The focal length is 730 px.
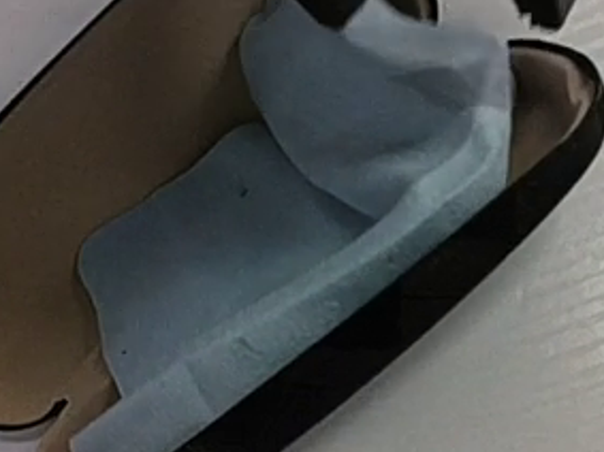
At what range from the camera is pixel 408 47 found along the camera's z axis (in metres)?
0.140

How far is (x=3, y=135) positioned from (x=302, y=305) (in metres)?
0.080

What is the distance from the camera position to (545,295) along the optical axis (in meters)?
0.155

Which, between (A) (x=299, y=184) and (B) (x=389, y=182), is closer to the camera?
(B) (x=389, y=182)

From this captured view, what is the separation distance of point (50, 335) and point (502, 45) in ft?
0.409

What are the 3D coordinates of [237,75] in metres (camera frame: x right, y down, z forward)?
(-0.015, -0.035, 0.168)

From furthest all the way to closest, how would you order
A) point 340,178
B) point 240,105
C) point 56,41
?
point 56,41 > point 240,105 > point 340,178

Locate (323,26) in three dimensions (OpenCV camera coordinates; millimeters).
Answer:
(4, -42, 149)

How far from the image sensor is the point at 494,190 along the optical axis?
12.2 cm

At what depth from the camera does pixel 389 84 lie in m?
0.140

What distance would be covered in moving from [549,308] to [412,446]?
0.141ft

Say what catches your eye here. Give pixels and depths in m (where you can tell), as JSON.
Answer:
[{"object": "open black case", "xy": [346, 369], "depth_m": 0.117}, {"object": "light-blue cloth", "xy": [282, 261]}]

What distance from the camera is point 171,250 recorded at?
169 mm

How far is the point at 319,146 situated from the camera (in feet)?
0.497

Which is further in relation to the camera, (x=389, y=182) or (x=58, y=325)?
(x=58, y=325)

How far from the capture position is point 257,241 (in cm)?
16.2

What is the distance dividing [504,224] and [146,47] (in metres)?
0.089

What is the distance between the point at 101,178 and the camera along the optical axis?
0.168 metres
